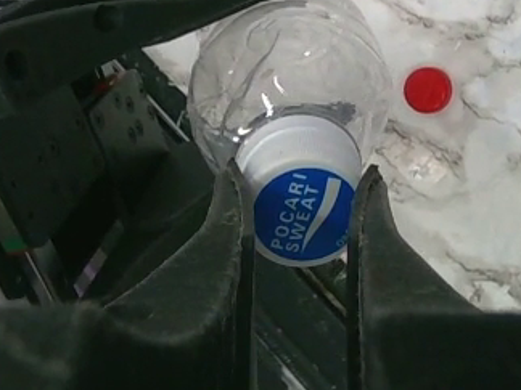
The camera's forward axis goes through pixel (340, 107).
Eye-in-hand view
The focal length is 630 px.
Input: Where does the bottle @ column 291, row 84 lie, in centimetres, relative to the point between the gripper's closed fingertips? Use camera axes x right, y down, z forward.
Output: (-0.7, -2.6, 2.5)
